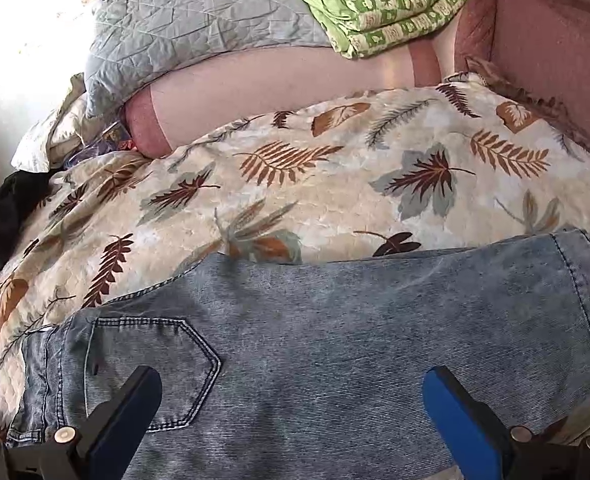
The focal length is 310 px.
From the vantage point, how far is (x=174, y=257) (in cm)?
37.8

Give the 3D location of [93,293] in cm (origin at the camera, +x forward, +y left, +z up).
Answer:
(36.3, 28.4, -6.7)

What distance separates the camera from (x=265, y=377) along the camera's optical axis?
0.730 feet

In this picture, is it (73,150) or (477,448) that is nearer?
(477,448)

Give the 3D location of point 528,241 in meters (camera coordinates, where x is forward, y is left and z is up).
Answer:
(0.245, -0.232, 0.007)

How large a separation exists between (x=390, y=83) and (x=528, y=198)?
0.483 meters

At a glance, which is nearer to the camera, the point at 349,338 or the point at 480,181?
the point at 349,338

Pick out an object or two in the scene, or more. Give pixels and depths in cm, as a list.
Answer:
- leaf-print bedspread [341,175]: 42.6 cm
- pants [341,362]: 22.1 cm

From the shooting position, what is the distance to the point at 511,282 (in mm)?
228

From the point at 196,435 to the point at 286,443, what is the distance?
70 millimetres

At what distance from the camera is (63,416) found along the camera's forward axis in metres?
0.192

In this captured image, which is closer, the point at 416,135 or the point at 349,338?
the point at 349,338

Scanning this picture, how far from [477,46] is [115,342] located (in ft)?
3.213

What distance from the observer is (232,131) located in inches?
25.54

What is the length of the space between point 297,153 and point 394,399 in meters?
0.399

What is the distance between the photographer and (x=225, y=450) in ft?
0.603

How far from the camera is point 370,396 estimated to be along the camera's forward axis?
202mm

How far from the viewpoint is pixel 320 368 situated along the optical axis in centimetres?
22.2
